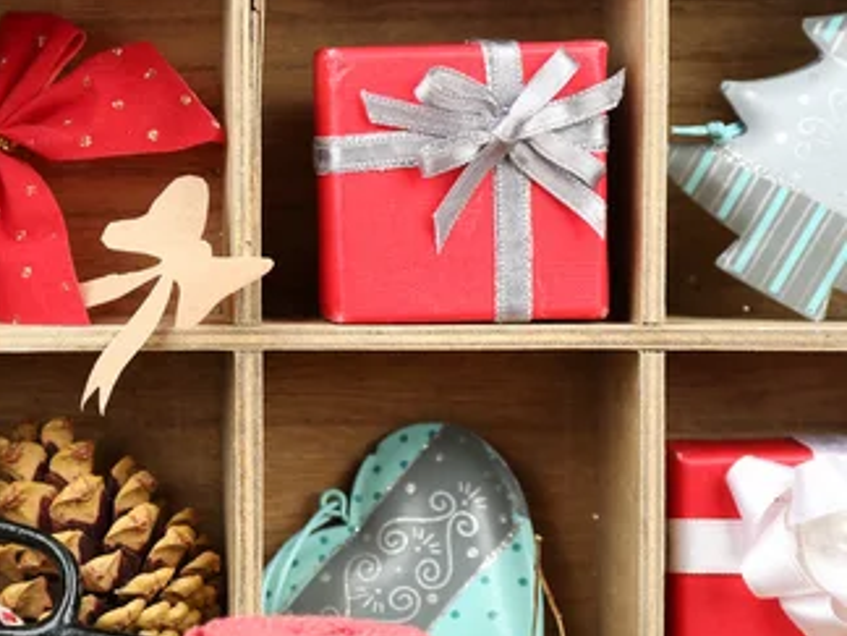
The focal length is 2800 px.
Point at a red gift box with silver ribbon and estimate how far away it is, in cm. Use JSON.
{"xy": [464, 181], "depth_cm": 69.5}
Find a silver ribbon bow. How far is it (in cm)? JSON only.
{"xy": [495, 147], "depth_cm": 69.4}
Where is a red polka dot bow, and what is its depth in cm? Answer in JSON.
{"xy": [16, 192], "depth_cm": 74.2}
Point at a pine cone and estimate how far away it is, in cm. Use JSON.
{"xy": [108, 556], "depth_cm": 71.5}
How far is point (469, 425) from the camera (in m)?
0.764
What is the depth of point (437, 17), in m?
0.759
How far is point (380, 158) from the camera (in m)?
0.696
